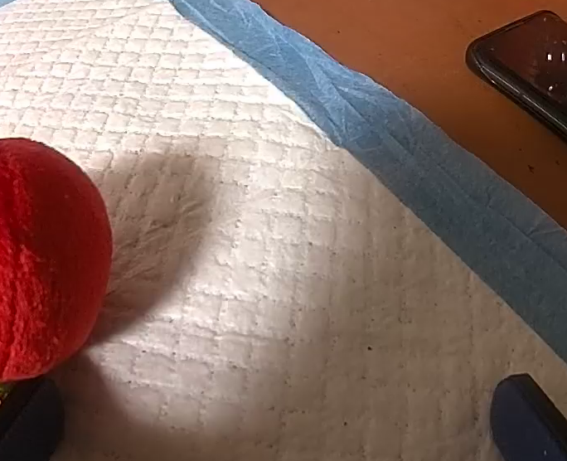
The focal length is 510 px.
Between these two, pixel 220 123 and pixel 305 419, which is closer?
pixel 305 419

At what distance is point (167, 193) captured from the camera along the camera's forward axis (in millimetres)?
148

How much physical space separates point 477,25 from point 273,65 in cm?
10.3

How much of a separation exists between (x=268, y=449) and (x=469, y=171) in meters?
0.100

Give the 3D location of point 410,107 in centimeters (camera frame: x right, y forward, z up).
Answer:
(4.3, 16.6, 4.2)

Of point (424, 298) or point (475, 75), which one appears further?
point (475, 75)

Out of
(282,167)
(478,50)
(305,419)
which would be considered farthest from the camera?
(478,50)

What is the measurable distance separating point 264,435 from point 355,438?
2.0 centimetres

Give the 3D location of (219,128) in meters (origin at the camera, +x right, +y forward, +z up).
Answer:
(-0.021, 0.165, 0.034)

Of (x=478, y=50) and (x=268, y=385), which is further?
(x=478, y=50)

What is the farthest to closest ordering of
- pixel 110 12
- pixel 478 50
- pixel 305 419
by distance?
pixel 110 12
pixel 478 50
pixel 305 419

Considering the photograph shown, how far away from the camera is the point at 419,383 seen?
0.115m

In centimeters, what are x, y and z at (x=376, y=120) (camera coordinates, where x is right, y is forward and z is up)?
(3.1, 16.4, 3.6)

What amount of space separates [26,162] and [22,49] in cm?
15.4

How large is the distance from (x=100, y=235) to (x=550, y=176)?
142 mm

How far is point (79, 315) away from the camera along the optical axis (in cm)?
8.9

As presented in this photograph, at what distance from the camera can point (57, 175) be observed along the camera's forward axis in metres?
0.087

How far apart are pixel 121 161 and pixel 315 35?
0.320ft

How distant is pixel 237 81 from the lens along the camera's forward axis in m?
0.179

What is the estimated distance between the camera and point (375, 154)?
6.16 inches

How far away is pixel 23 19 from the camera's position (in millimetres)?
217

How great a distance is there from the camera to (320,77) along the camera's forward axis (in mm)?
177

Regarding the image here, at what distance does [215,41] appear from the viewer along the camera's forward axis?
0.636 ft
